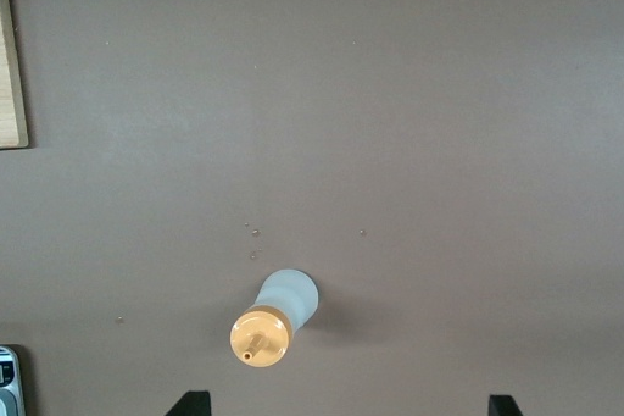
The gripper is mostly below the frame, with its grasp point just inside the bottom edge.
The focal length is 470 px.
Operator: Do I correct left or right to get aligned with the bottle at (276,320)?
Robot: left
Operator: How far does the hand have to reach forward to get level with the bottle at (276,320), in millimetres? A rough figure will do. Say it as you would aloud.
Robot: two hundred fifty-eight millimetres
